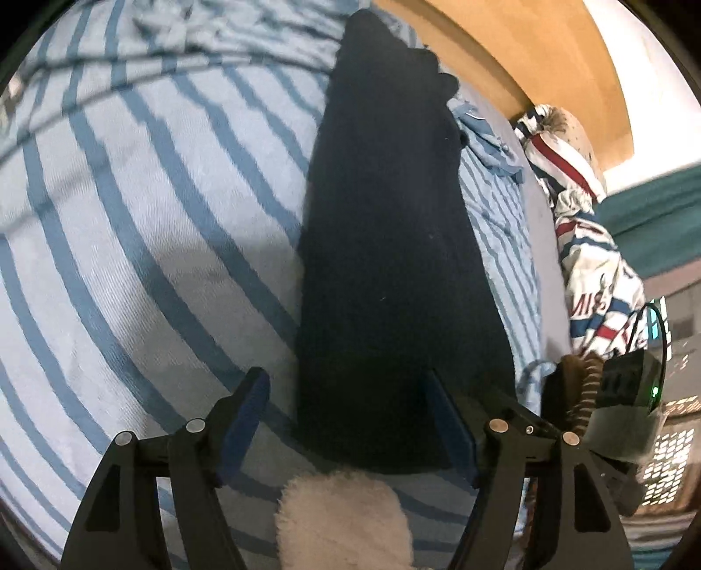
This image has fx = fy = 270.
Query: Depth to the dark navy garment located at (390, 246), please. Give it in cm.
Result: Approx. 14.2 cm.
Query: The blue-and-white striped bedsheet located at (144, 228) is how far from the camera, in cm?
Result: Approx. 11.4 cm.
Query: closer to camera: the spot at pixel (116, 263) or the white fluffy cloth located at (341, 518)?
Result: The spot at pixel (116, 263).
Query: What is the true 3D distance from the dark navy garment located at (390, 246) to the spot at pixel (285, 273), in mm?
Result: Approx. 63 mm.
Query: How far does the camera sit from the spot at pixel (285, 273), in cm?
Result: Approx. 15.7 cm.
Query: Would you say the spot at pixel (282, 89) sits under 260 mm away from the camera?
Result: Yes.
